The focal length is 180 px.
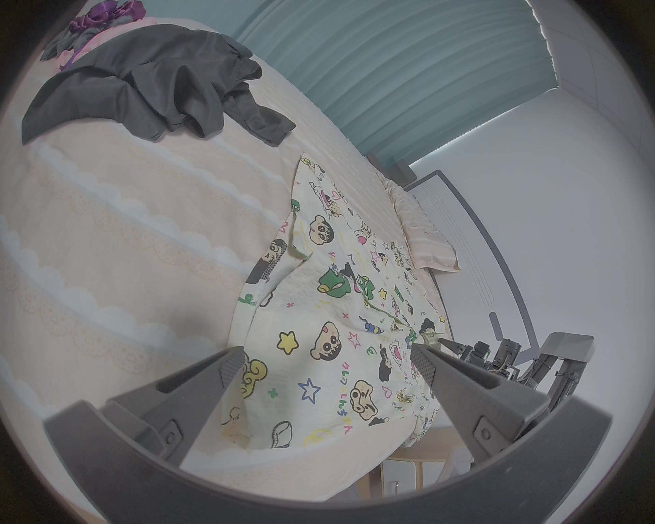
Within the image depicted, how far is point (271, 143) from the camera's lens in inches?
10.72

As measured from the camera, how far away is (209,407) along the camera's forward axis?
0.179ft

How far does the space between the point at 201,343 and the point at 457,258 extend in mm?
1197

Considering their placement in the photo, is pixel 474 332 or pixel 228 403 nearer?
pixel 228 403

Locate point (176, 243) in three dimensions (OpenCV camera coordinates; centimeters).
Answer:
(-11.7, -1.4, 11.1)

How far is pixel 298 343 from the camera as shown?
0.157 m

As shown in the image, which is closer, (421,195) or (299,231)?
(299,231)

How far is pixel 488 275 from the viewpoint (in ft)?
2.566

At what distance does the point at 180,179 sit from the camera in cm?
12.9

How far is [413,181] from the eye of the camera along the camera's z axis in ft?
4.646

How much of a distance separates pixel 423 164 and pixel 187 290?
191.1cm

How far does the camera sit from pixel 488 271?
2.583 ft

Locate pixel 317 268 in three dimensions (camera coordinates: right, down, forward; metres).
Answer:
(-0.011, 0.008, 0.205)

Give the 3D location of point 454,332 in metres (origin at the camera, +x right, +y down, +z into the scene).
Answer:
(0.705, 0.392, 0.805)

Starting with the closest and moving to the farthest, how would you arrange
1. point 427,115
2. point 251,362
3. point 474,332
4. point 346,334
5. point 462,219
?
point 251,362 < point 346,334 < point 474,332 < point 462,219 < point 427,115

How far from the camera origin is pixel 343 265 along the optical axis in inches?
9.54

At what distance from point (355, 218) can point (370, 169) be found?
86.0cm

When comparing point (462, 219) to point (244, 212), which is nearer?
point (244, 212)

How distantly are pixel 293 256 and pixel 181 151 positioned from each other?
0.174m

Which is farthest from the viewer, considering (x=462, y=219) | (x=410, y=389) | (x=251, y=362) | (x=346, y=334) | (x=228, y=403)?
(x=462, y=219)

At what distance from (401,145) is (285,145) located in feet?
5.305

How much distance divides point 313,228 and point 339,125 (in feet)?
4.851

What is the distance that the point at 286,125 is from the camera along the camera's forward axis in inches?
11.35
